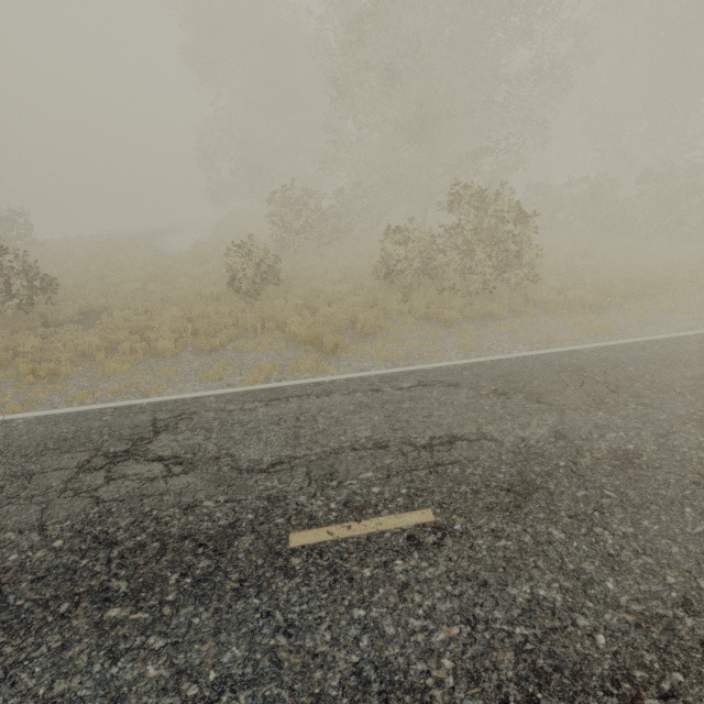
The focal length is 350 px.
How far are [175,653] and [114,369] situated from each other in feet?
22.7

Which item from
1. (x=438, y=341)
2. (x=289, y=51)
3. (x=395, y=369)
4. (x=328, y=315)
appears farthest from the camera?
(x=289, y=51)

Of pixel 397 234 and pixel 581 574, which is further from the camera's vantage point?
pixel 397 234

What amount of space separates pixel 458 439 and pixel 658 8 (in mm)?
27394

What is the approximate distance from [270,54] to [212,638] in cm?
3272

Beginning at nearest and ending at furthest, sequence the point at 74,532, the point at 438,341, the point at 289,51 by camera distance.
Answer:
the point at 74,532, the point at 438,341, the point at 289,51

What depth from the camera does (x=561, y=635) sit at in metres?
3.23

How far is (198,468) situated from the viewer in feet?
17.1

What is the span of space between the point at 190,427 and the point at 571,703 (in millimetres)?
5811

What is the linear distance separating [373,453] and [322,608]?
2.18m

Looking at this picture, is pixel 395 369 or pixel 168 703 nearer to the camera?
pixel 168 703

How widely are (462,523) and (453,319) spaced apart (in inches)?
254

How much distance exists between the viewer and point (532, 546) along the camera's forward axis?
3.96m

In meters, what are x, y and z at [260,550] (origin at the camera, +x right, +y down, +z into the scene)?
(-1.05, 2.27, 4.03)

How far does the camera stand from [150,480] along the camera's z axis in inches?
198

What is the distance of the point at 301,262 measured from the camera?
51.2 ft

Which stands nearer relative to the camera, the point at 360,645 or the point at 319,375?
the point at 360,645

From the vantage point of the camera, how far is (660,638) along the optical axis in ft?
10.5

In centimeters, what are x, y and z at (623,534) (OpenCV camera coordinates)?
(312, 210, 405)

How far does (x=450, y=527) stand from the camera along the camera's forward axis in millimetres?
4195

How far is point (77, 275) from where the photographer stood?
15297 mm
